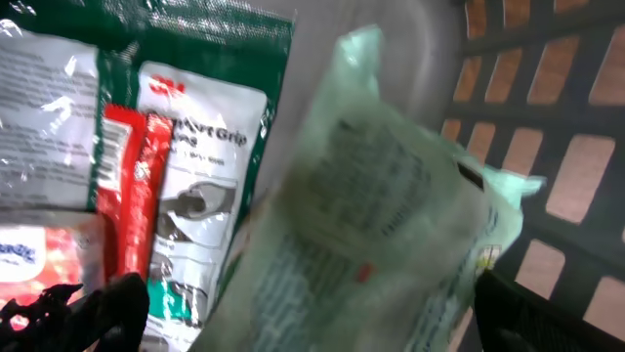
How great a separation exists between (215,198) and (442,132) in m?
0.125

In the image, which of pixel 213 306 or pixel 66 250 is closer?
pixel 66 250

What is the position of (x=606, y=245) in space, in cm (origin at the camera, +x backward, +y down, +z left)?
(-8.6, 1.9, -8.0)

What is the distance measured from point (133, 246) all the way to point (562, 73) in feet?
0.652

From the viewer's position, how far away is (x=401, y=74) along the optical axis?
17.2 centimetres

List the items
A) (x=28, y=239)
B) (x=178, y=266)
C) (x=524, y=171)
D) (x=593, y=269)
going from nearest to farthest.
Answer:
(x=593, y=269) < (x=524, y=171) < (x=28, y=239) < (x=178, y=266)

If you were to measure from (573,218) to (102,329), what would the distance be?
0.436 ft

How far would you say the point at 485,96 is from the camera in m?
0.141

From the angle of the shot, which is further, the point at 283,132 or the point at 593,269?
the point at 283,132

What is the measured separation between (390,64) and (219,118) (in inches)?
3.73

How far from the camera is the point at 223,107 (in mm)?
157

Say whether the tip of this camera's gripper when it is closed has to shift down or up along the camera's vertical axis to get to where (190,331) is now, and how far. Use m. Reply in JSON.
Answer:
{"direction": "down", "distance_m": 0.054}

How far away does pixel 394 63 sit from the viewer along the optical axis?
0.171 metres

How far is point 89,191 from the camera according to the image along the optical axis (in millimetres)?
158

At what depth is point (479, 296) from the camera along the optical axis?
0.295ft

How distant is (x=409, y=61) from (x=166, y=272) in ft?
0.570

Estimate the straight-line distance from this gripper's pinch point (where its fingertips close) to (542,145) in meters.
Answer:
0.094

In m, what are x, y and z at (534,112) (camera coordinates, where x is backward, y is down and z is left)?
(-0.115, -0.023, -0.081)

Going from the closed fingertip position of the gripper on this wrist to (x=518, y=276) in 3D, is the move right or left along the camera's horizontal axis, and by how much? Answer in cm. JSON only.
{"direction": "right", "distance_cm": 7.2}

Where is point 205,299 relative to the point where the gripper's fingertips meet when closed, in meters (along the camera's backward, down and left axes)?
(-0.080, 0.035, 0.059)

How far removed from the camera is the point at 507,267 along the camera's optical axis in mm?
114

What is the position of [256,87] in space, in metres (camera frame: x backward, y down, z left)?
(-0.162, -0.046, 0.029)

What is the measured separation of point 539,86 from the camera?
0.377ft

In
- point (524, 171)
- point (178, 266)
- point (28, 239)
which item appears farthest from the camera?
point (178, 266)

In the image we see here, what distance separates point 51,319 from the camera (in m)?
0.064

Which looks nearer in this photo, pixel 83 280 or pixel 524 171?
pixel 524 171

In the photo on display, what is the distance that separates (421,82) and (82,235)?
18.4 cm
